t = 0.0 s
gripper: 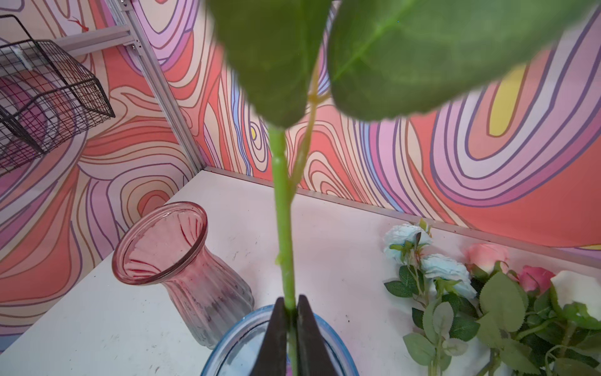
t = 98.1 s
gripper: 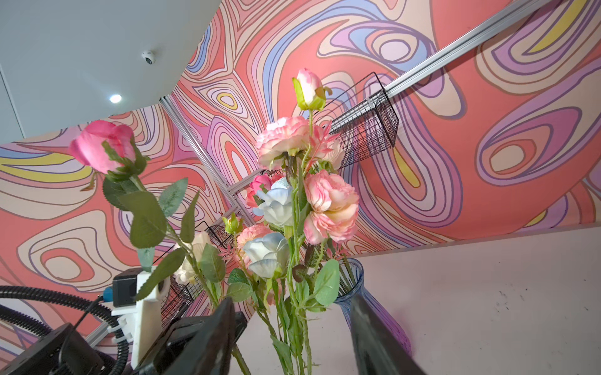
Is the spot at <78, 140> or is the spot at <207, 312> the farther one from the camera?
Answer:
The spot at <207, 312>.
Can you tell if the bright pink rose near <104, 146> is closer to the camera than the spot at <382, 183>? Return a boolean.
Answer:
True
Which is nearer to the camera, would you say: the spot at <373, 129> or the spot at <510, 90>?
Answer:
The spot at <510, 90>.
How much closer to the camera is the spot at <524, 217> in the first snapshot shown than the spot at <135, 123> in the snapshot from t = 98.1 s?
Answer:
48.7 centimetres.
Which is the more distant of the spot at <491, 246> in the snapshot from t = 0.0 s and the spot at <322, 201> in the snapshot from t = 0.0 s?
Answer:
The spot at <322, 201> in the snapshot from t = 0.0 s.
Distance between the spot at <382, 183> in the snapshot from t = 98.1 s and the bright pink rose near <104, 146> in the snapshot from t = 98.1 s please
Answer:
Around 67.0 centimetres.
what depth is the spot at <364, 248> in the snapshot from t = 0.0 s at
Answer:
Around 42.0 centimetres.
